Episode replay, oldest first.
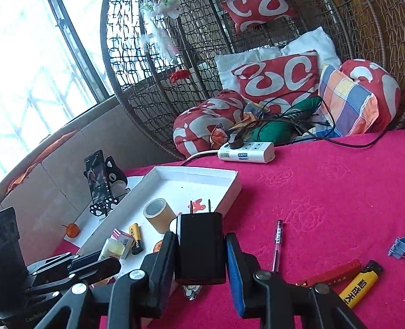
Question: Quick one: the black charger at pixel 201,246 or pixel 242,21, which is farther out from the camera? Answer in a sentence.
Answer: Pixel 242,21 is deeper.

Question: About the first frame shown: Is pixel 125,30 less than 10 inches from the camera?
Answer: no

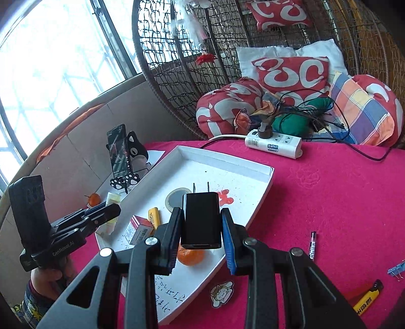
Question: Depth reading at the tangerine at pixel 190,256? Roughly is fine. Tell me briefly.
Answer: Around 8 inches.

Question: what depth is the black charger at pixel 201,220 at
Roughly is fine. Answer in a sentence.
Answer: The camera is 4 inches from the black charger at pixel 201,220.

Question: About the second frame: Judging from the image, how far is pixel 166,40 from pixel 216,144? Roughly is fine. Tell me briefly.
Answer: Straight line: 20 inches.

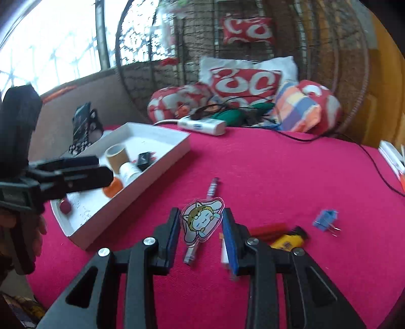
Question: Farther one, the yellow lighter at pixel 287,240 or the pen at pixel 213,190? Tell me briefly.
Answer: Looks like the pen.

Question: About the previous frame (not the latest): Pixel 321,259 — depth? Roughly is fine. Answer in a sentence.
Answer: Pixel 321,259 sits about 5 inches away.

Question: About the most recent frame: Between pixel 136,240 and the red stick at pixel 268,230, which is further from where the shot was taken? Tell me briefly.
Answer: Pixel 136,240, I'd say.

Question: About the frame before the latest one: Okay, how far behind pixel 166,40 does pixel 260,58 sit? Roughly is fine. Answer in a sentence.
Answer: Pixel 260,58 sits 4 inches further back.

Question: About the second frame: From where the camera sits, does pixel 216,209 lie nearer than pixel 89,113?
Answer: yes

